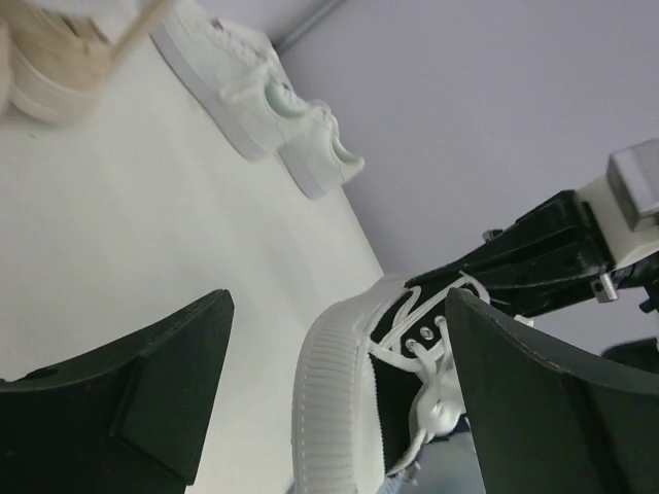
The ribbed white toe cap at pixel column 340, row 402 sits 18.6 cm from the camera.
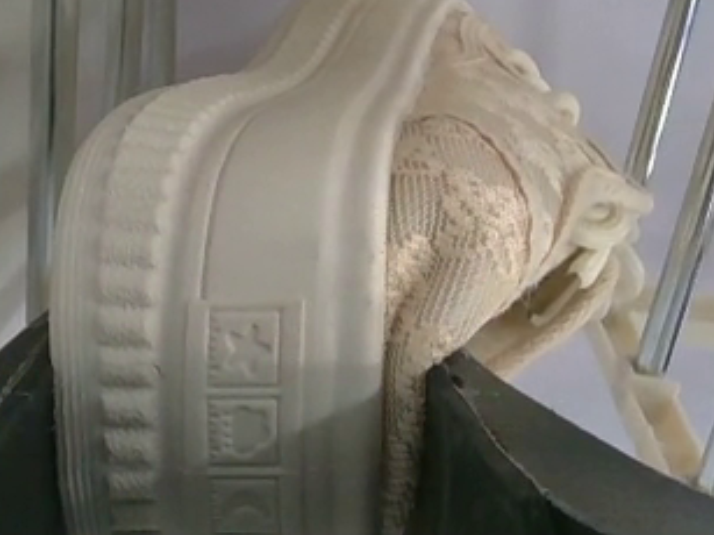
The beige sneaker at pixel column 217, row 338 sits 11.1 cm from the camera.
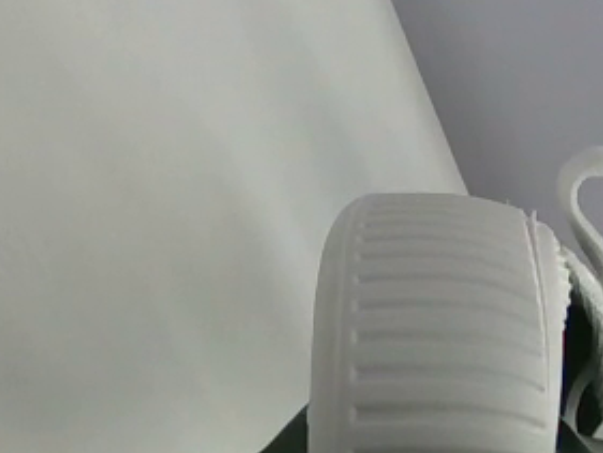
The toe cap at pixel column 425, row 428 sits 8.8 cm from the camera.
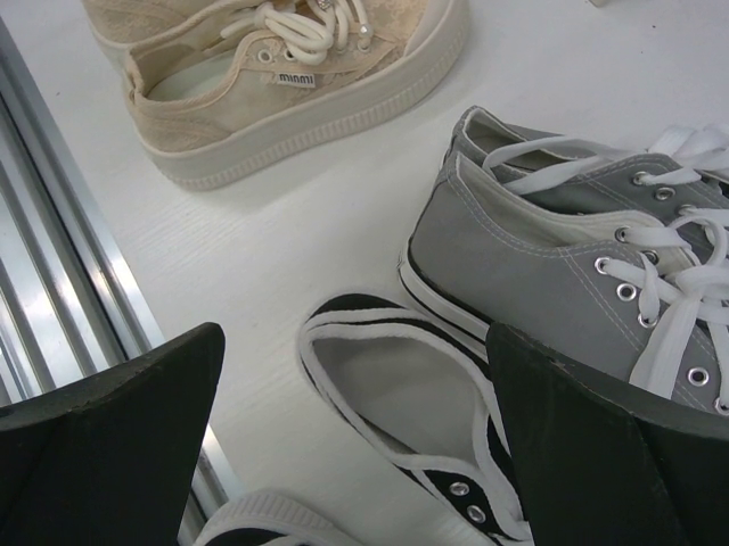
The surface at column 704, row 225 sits 21.0 cm from the camera.
